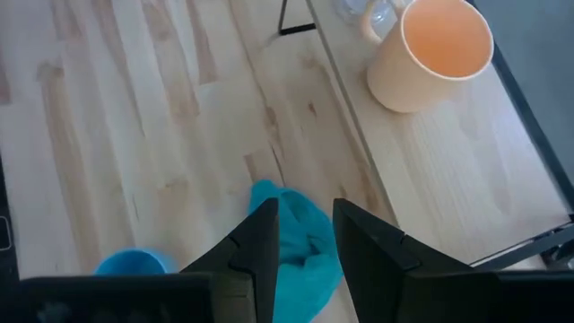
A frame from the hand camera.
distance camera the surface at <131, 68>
45 cm

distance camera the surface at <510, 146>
33 cm

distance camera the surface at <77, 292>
3 cm

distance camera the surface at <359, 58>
34 cm

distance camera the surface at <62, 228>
39 cm

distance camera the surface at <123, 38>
46 cm

